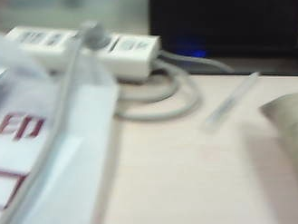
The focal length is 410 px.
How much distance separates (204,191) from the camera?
0.35 m

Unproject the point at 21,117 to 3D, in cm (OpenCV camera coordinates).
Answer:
(-11.5, 0.5, 37.9)

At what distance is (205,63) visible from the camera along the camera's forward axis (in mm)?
558

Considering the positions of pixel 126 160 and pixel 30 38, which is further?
pixel 30 38

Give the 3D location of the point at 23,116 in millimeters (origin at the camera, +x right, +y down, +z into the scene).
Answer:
(-114, 4, 381)

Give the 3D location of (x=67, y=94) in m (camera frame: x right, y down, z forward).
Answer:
(-0.081, -0.017, 0.413)

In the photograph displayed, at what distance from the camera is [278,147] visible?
399 millimetres

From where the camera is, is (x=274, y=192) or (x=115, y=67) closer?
(x=274, y=192)

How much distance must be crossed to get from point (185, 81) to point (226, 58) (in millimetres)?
103

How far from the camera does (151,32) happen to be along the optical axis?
612 millimetres

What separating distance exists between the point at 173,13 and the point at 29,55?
0.718 feet

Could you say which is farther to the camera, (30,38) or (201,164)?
(30,38)

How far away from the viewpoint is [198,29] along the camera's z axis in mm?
606

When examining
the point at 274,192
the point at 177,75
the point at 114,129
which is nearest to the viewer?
the point at 274,192

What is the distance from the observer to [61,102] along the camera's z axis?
1.310 feet

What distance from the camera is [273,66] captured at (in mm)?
562

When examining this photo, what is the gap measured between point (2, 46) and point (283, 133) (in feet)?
1.09

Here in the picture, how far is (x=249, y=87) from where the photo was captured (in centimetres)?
50.3

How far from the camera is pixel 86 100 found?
0.42m

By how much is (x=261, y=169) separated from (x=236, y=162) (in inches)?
0.93

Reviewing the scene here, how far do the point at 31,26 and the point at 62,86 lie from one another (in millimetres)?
285

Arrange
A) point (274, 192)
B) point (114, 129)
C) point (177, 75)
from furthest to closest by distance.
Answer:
point (177, 75)
point (114, 129)
point (274, 192)

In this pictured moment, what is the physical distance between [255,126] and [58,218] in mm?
226
